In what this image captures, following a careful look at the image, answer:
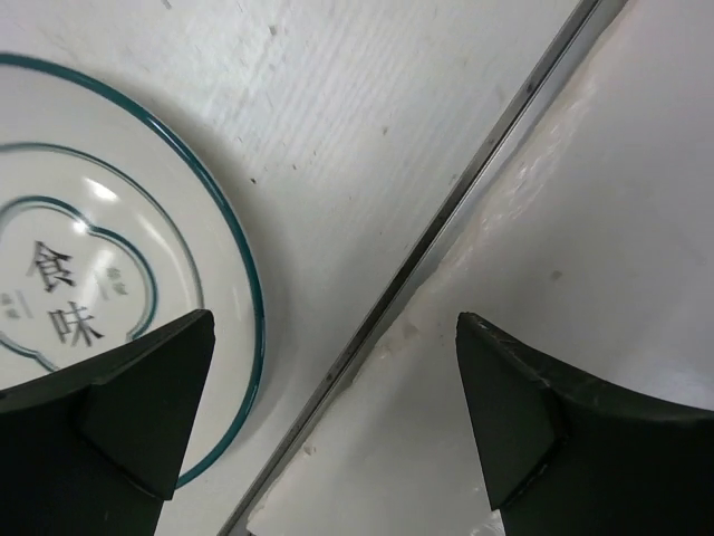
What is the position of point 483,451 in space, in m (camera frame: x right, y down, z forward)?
(0.037, 0.049, 0.119)

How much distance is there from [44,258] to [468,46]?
196 millimetres

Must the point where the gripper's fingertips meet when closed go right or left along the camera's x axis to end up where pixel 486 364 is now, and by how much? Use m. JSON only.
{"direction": "right", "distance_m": 0.042}

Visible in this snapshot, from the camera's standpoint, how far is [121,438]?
0.299 feet

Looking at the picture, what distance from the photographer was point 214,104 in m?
0.17

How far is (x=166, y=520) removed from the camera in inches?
9.02

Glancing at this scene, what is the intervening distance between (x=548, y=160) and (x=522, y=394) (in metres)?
0.11

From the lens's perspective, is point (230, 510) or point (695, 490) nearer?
point (695, 490)

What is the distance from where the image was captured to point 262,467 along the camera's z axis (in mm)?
215

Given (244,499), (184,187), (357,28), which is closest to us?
(357,28)

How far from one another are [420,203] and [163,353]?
0.11m

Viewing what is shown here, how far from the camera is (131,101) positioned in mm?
170

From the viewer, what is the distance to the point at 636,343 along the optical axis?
180 millimetres

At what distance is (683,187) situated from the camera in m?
0.16

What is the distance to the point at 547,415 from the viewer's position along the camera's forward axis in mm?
80

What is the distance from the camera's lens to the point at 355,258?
18.2 cm

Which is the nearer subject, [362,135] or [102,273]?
[362,135]

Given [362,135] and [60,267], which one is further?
[60,267]

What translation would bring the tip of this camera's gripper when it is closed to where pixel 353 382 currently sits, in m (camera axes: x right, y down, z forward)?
(0.007, 0.033, 0.047)

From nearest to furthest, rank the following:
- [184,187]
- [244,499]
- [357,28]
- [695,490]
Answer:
[695,490], [357,28], [184,187], [244,499]

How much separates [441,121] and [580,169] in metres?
0.06

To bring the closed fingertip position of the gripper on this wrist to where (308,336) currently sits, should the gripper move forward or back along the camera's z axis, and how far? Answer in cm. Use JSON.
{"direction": "forward", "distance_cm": 4.4}

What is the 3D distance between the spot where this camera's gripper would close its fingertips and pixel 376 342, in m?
0.05

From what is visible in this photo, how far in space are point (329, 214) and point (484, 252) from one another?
0.209 ft

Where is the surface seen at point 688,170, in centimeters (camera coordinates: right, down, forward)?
(12.5, -3.7, 15.9)

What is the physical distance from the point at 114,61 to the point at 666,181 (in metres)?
0.21

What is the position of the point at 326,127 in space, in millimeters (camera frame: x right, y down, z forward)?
(-9, -56, 168)
